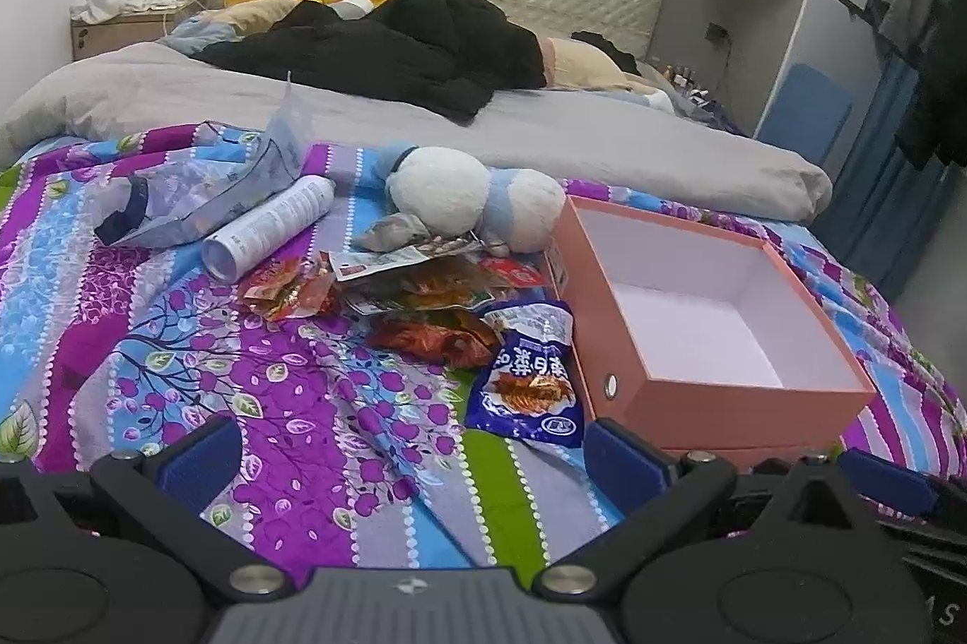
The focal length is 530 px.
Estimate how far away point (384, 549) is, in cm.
36.3
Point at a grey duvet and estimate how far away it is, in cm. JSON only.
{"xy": [344, 103], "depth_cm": 86.6}
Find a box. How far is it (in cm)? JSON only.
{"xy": [727, 400], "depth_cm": 39.8}
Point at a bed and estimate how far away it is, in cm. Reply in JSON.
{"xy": [289, 392], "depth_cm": 45.4}
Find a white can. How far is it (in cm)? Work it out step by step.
Position in the image: (270, 227)
Edges: (255, 207), (283, 244)
Size in the image = √((283 − 255)² + (244 − 207)²) = 46 px
Actual size ≈ 5.4 cm
Distance from the camera = focal length × actual size / size in the image = 530 × 5.4 / 46 = 62.2 cm
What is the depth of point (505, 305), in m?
0.562
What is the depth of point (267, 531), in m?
0.355
